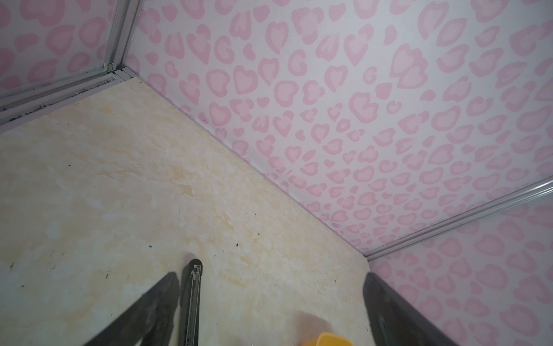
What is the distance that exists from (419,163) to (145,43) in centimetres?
89.7

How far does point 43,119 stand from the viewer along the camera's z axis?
33.4 centimetres

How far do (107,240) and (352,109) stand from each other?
634 millimetres

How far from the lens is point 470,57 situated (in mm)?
480

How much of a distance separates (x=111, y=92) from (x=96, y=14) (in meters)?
0.150

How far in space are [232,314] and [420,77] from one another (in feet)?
2.279

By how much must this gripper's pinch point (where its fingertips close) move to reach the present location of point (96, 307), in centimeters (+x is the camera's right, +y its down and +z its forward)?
(-23.2, 11.9, 16.7)

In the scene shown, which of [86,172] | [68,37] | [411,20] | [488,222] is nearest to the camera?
[86,172]

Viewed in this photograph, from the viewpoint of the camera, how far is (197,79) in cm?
56.0

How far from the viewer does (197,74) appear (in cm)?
55.2

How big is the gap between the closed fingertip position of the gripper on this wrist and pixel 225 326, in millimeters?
344

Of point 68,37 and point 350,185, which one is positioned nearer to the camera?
point 68,37

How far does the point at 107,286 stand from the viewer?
0.914 ft

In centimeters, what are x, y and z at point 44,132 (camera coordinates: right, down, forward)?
(-37.9, -6.3, 32.5)

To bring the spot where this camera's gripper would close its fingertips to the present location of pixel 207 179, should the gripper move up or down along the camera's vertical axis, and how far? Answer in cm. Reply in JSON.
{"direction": "up", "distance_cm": 3.5}

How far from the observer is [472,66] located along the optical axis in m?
0.489

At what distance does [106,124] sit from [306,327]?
625mm

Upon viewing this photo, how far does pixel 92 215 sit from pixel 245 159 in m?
0.450

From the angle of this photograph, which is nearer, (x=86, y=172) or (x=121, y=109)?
(x=86, y=172)

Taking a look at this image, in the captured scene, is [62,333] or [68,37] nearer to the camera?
[62,333]

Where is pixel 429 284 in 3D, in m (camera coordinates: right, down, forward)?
(0.608, 0.396, 0.732)

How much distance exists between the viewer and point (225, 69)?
0.538 metres

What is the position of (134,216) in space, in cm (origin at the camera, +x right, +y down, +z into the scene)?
(-24.4, 7.4, 35.0)

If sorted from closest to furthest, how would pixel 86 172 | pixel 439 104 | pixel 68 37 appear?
pixel 86 172 → pixel 68 37 → pixel 439 104

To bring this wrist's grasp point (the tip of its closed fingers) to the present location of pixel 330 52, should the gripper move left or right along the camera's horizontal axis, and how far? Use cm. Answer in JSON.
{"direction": "right", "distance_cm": 15.8}

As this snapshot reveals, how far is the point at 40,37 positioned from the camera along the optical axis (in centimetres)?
35.1

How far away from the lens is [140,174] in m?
0.398
